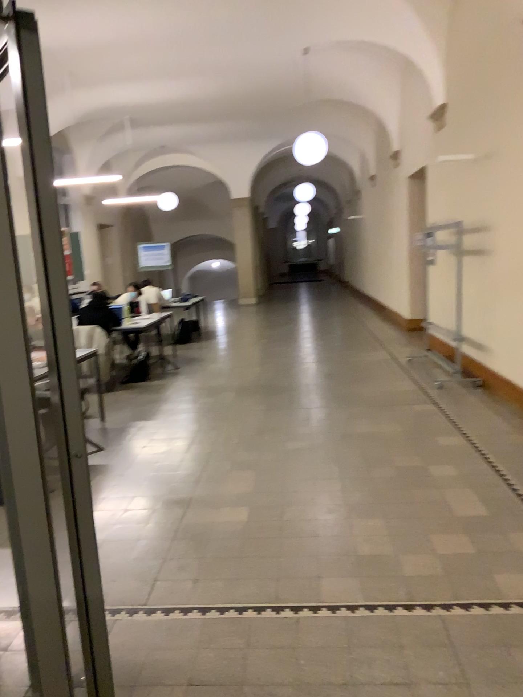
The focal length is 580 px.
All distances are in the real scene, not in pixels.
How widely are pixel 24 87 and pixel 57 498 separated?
0.96m

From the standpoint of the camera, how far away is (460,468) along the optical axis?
397cm

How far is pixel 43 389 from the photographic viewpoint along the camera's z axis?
130cm

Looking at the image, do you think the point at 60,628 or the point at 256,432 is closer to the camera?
the point at 60,628

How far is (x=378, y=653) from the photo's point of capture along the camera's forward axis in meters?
2.21

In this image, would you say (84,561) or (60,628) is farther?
(84,561)

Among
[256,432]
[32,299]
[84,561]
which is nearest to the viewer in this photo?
[32,299]

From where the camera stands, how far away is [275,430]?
4965mm

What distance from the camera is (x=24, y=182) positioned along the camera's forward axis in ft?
4.44

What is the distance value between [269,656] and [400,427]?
9.48ft

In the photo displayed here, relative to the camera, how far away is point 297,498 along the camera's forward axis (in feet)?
12.0

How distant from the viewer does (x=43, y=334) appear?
1305 millimetres

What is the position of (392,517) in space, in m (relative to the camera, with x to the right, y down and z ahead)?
(0.76, 1.02, 3.33)

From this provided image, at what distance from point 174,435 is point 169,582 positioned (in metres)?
2.27

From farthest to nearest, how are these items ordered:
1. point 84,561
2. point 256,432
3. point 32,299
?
point 256,432 > point 84,561 > point 32,299

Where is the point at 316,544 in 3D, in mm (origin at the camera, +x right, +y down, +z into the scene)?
(295, 1081, 3061)

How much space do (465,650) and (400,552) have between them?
76 cm

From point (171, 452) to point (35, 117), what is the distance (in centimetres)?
355

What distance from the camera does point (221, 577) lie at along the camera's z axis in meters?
2.79

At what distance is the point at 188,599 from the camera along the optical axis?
8.61 feet

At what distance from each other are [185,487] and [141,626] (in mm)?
1481

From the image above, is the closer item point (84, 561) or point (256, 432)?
point (84, 561)

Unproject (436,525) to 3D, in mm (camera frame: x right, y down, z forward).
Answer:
(974, 1026, 3205)
